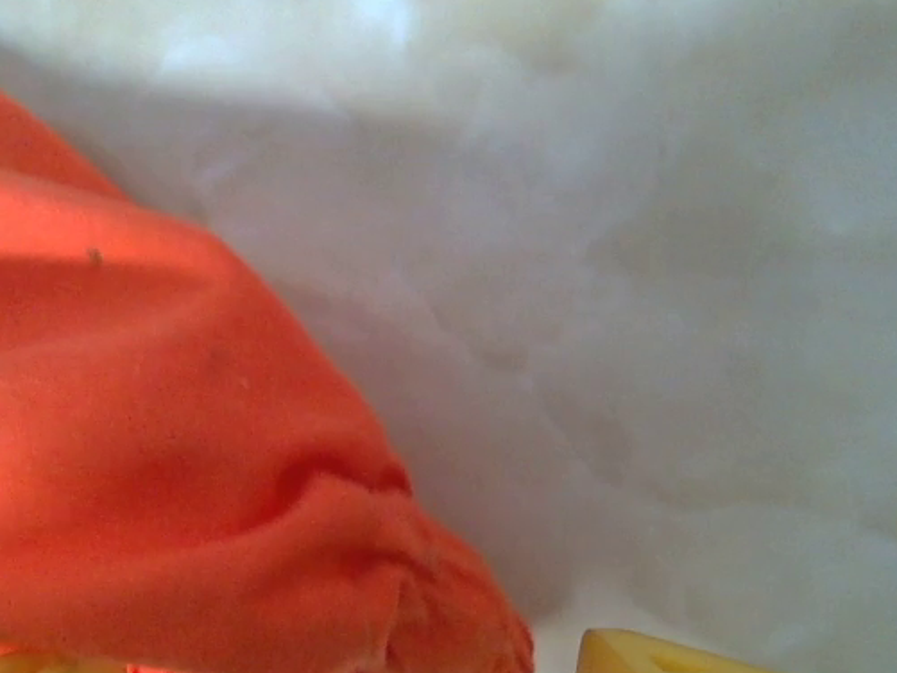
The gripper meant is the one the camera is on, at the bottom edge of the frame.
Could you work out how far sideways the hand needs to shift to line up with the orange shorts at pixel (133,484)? 25 mm left.
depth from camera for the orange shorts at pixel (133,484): 81 mm.
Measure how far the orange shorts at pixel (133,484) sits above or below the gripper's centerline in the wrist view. 28 mm up.
